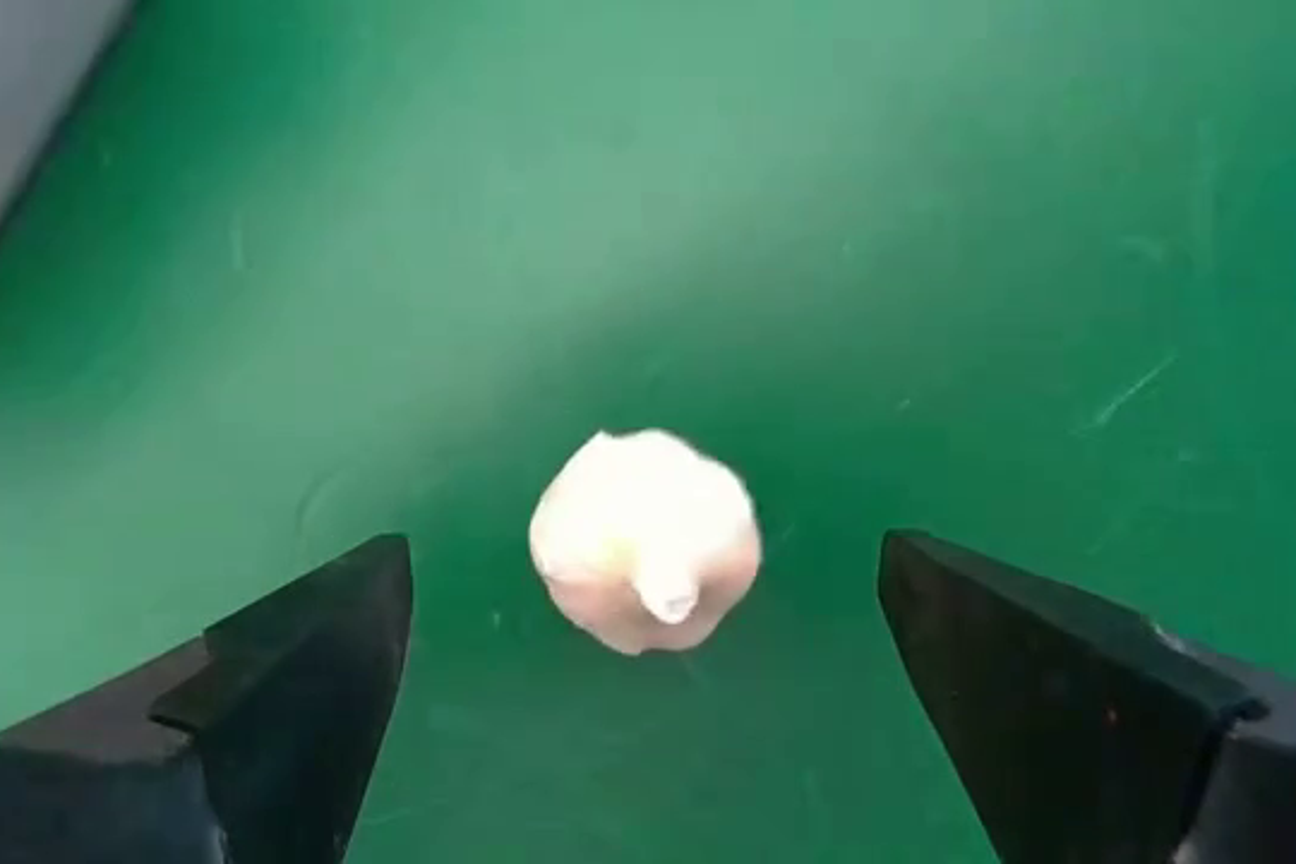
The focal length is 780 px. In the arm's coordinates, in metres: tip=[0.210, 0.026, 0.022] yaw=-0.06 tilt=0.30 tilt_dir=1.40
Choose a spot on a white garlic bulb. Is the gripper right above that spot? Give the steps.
White garlic bulb: pixel (642, 541)
Spot straight below the gripper: (636, 565)
Offset right in the image ~ 0.001 m
Offset up in the image ~ 0.003 m
Image right, in the arm's axes = (cos(yaw), sin(yaw)) = (cos(-0.06), sin(-0.06)) = (0.998, -0.060)
Image up, in the arm's axes = (-sin(yaw), cos(yaw)) = (0.060, 0.998)
Move = offset right * image right + offset up * image up = 0.001 * (0.998, -0.060) + 0.003 * (0.060, 0.998) = (0.001, 0.003) m
New position = tip + move = (0.210, 0.026) + (0.001, 0.003) = (0.211, 0.029) m
Length of the move = sqrt(0.001**2 + 0.003**2) = 0.003 m
Lined up (within 0.02 m)? 0.003 < 0.02, so yes
